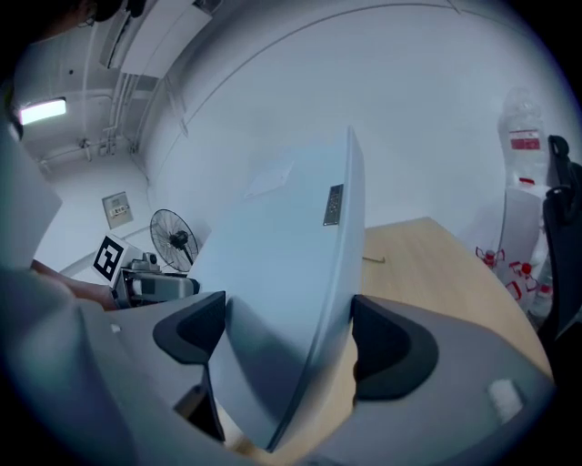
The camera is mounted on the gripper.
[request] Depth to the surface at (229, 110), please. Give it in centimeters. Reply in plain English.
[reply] The depth of the surface at (229, 110) is 78.8 centimeters.
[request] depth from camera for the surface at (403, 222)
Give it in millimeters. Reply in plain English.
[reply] Relative to the camera, the surface at (403, 222) sits at a depth of 615 millimeters.
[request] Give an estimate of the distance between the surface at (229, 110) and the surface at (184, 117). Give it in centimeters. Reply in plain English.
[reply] Going straight from the surface at (229, 110) to the surface at (184, 117) covers 72.0 centimeters.
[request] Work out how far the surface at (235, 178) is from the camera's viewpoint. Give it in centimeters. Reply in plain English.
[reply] The surface at (235, 178) is at a depth of 98.7 centimeters.
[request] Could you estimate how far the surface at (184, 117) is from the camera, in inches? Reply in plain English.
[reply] The surface at (184, 117) has a depth from the camera of 38.4 inches.
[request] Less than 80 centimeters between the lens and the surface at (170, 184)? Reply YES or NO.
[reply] NO
